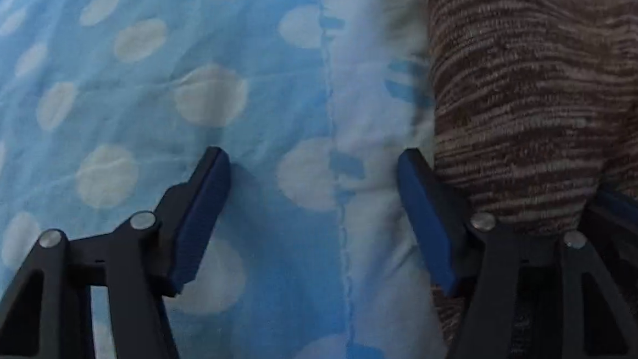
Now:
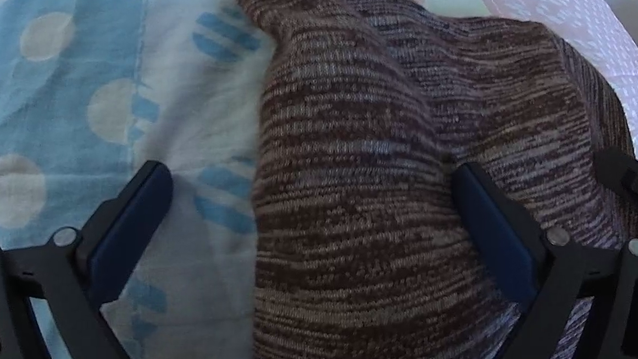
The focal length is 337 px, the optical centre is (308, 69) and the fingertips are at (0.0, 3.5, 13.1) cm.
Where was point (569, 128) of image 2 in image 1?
out of view
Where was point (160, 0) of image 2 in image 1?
out of view
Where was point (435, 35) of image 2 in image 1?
out of view
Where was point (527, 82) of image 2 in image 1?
out of view
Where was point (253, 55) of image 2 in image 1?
out of view
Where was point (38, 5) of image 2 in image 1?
out of view
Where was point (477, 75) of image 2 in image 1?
out of view
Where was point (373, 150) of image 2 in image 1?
[508, 6]
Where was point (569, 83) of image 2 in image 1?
out of view
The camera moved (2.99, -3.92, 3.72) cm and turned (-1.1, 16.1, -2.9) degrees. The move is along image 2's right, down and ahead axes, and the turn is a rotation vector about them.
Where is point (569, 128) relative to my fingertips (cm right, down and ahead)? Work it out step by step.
Same point in image 1: out of view, so can't triangulate
Depth ≈ 11.3 cm
Right of the camera ≈ 11.4 cm
Down from the camera ≈ 2.6 cm
Offset = (right, down, depth) − fingertips = (11.4, 2.6, 11.3) − (0.0, 3.5, 13.1) = (11.4, -0.9, -1.8) cm
If I closed now, would that point be between the fingertips? no
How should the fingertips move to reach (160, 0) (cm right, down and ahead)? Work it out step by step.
Same point in image 1: out of view, so can't triangulate
Depth ≈ 14.5 cm
Right of the camera ≈ -7.0 cm
Down from the camera ≈ -3.3 cm
Offset = (right, down, depth) − fingertips = (-7.0, -3.3, 14.5) − (0.0, 3.5, 13.1) = (-7.0, -6.8, 1.4) cm
If I closed now, would that point be between the fingertips? no
